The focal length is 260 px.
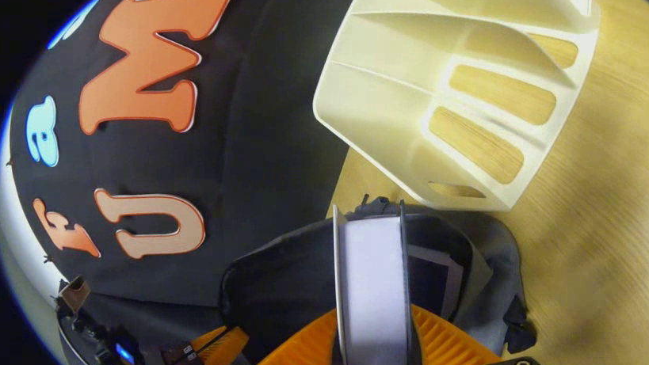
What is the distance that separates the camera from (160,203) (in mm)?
556

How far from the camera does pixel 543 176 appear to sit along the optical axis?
0.190 m

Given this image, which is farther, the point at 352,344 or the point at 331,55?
the point at 331,55

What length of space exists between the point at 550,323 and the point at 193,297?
103.2 centimetres

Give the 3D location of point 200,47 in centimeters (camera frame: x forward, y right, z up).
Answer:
(37.9, -25.0, 29.8)

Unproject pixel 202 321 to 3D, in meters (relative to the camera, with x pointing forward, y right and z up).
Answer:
(0.819, -0.545, -0.628)

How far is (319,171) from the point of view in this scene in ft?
2.275

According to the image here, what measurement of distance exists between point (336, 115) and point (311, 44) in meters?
0.253

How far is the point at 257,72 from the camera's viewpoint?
1.520 ft

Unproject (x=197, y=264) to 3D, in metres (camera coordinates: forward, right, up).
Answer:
(0.720, -0.429, -0.289)

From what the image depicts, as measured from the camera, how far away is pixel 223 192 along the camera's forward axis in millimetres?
629

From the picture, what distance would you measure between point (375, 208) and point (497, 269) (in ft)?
0.872

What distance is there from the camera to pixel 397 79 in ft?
1.102

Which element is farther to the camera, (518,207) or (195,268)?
(195,268)

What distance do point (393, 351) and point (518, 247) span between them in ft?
0.695

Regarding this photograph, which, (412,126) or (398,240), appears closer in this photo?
(398,240)

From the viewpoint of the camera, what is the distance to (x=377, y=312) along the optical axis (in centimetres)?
11.2

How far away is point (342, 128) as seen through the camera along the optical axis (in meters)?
0.316

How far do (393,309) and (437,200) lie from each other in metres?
0.119

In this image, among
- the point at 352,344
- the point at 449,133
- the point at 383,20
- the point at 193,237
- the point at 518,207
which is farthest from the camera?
the point at 193,237

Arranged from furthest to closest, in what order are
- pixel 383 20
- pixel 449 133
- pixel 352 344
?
pixel 449 133
pixel 383 20
pixel 352 344

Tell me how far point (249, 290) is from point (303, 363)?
17.0 centimetres

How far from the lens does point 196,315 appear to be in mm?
809
